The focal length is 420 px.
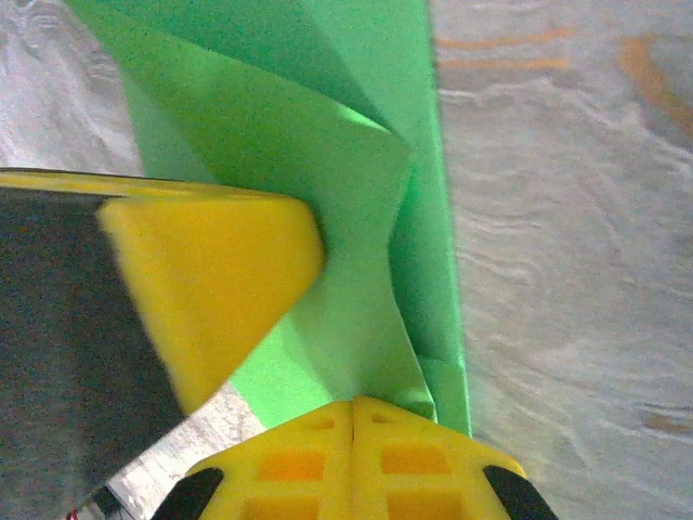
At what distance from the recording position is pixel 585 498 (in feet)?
0.228

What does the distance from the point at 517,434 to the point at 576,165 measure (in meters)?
0.047

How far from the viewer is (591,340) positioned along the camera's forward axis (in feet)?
0.202

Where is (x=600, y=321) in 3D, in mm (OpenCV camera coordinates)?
(36, 9, 60)

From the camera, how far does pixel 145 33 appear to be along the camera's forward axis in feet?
0.346

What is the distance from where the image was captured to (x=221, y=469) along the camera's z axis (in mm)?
64

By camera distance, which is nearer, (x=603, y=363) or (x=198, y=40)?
(x=603, y=363)

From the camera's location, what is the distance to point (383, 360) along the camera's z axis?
85mm

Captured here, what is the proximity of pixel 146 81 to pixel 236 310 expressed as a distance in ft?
0.255

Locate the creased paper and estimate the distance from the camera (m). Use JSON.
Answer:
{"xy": [363, 228], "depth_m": 0.079}

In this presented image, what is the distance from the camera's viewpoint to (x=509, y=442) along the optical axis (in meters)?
0.076

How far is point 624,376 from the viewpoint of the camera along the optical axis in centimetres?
6.0

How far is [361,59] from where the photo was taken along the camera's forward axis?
0.070 metres

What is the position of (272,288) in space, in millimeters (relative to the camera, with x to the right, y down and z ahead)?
(-14, 5, 77)

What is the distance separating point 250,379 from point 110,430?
0.062m

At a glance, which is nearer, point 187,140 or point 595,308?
point 595,308

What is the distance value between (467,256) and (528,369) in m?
0.021

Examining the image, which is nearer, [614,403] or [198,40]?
[614,403]
